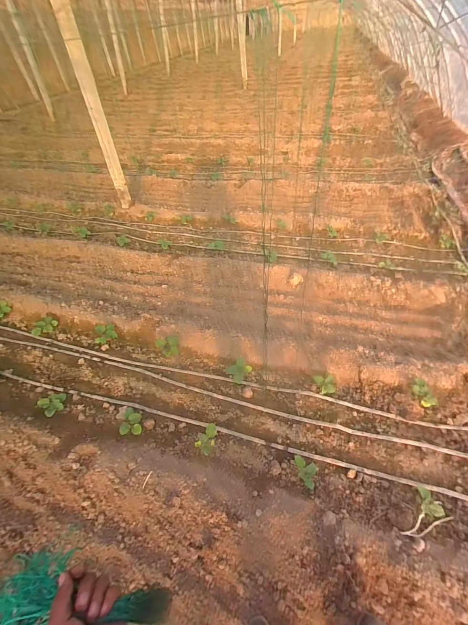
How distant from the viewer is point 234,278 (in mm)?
2617

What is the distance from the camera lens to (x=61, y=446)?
5.704 ft

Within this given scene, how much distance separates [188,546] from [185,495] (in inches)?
8.01

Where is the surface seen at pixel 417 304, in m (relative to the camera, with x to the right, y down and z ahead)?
(1.439, -0.062, 2.278)

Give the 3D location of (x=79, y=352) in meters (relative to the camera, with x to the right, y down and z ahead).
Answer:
(-1.171, 0.305, 2.202)

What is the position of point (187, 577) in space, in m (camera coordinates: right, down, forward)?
(-0.206, 1.169, 1.287)

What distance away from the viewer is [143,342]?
219.7 centimetres

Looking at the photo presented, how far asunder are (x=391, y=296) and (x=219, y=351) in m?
1.476

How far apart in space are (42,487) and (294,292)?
213.9cm

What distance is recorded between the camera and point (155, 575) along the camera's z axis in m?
1.302

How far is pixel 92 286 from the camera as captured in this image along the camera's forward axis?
8.802 feet

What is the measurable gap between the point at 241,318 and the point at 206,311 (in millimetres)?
296

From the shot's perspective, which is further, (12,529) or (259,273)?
(259,273)

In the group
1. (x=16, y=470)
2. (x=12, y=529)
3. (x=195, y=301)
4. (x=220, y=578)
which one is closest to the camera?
(x=220, y=578)

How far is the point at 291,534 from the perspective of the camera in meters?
1.297

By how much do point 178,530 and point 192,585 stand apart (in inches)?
8.26

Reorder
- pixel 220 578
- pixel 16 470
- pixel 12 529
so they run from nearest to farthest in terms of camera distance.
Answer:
pixel 220 578 → pixel 12 529 → pixel 16 470

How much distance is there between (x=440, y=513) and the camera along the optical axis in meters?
1.263

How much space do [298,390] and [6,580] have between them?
5.665 feet

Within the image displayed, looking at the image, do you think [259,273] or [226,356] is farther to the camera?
[259,273]

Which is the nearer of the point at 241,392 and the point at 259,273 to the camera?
the point at 241,392

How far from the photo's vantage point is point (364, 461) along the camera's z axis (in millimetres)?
1533

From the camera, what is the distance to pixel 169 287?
2602 mm
